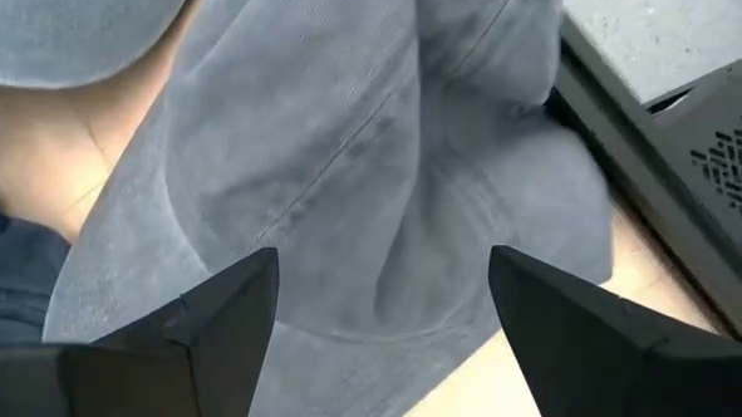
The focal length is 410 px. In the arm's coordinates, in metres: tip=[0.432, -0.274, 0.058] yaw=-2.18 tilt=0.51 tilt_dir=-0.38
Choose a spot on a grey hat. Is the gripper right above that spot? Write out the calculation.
Grey hat: at (48, 25)
Spot straight below the gripper: (384, 258)
Gap right in the image ≈ -0.121 m
Gap up in the image ≈ 0.083 m
Image right, in the arm's axes = (cos(yaw), sin(yaw)) = (cos(-2.18), sin(-2.18)) = (-0.572, -0.820)
Image up, in the arm's axes = (-sin(yaw), cos(yaw)) = (0.820, -0.572)
Move = gap right × image right + gap up × image up = -0.121 × (-0.572, -0.820) + 0.083 × (0.820, -0.572) = (0.137, 0.052) m
New position = tip + move = (0.432, -0.274) + (0.137, 0.052) = (0.569, -0.222) m
Length of the move = √(0.137² + 0.052²) = 0.147 m
Lined up (within 0.02 m)? 0.147 ≥ 0.02, so no
